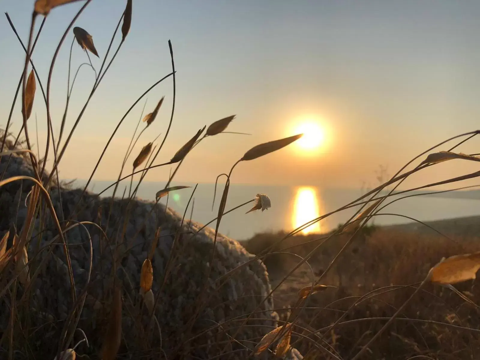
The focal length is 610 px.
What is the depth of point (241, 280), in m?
0.60
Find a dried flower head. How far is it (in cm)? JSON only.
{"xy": [85, 40], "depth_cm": 44.0}
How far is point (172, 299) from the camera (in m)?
0.57
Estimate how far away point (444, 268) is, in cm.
32.1
